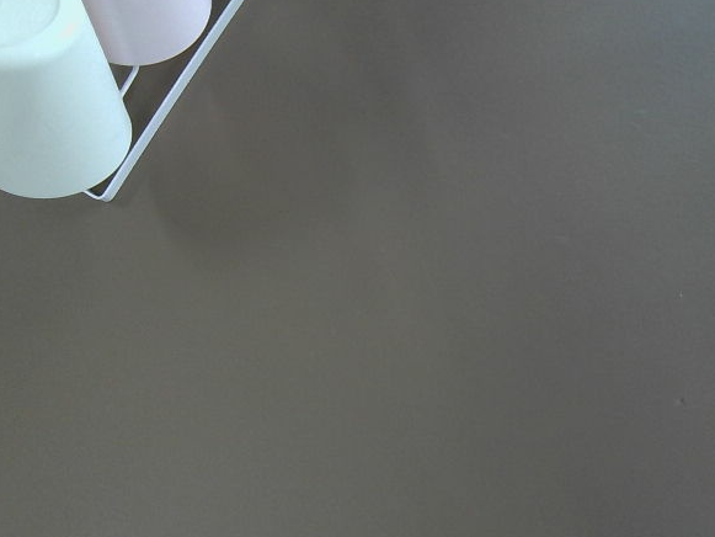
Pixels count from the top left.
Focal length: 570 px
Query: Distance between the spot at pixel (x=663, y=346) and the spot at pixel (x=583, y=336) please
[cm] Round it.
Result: 6 cm
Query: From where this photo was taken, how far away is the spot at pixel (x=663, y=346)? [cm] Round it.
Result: 38 cm
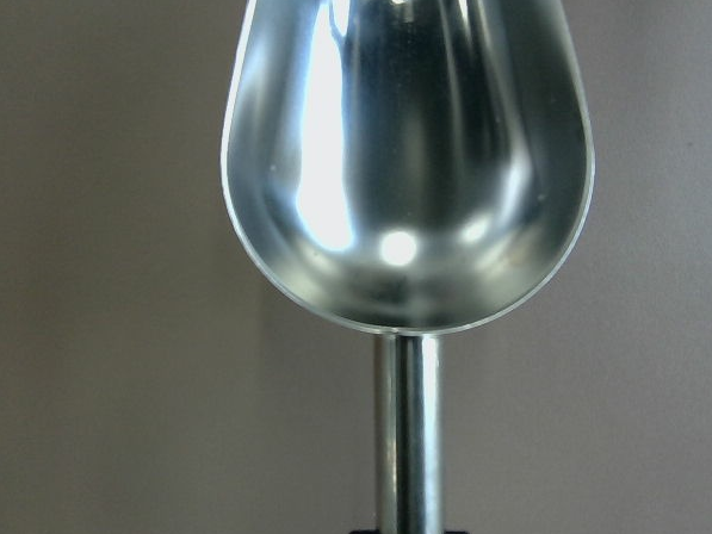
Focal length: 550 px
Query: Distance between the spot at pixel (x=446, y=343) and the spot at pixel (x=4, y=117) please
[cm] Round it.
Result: 20 cm
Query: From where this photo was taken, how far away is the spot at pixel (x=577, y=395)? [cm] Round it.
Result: 22 cm
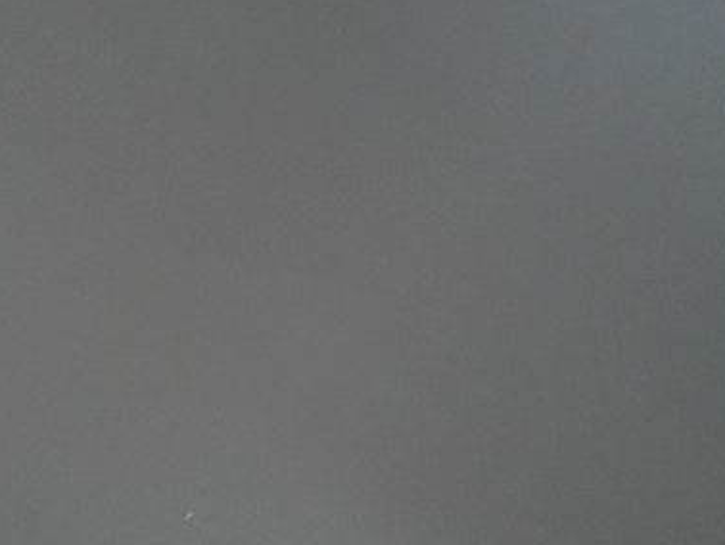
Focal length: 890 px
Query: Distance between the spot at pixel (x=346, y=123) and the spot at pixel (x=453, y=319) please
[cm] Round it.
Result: 7 cm
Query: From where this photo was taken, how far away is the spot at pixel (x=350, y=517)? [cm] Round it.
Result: 30 cm
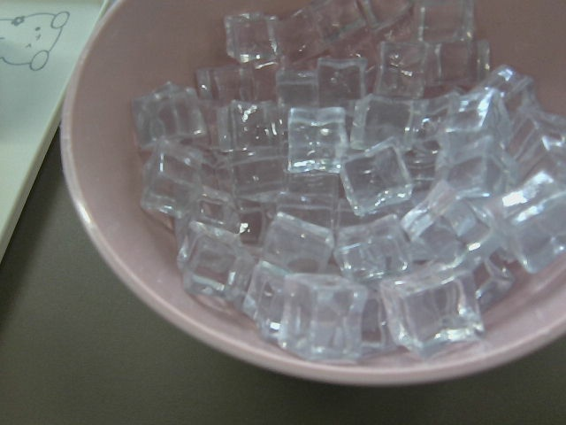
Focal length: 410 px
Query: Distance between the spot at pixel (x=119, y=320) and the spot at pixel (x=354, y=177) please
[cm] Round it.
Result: 13 cm
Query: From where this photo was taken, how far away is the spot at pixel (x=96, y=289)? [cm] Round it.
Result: 20 cm
